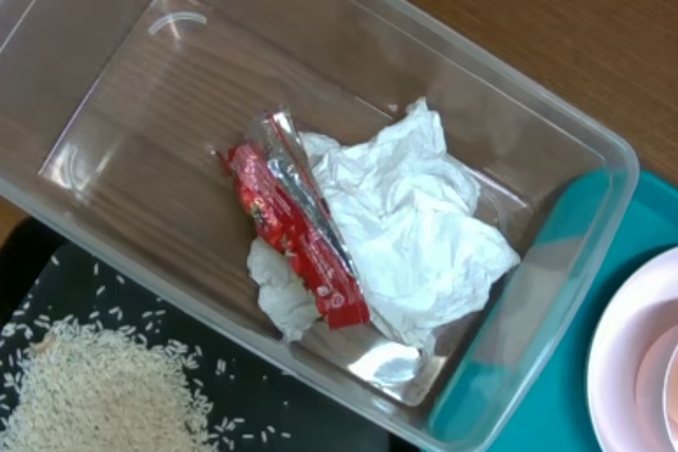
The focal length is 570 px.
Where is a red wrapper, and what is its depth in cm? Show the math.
Position in the image: (267, 160)
Endpoints: (252, 130), (336, 328)
Apparent size = √((336 − 252)² + (328 − 130)²) = 215 px
True size ≈ 12.3 cm
Distance from the camera = focal length × true size / apparent size = 570 × 12.3 / 215 = 32.6 cm
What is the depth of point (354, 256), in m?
0.337
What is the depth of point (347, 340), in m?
0.362
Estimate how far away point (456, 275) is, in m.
0.351
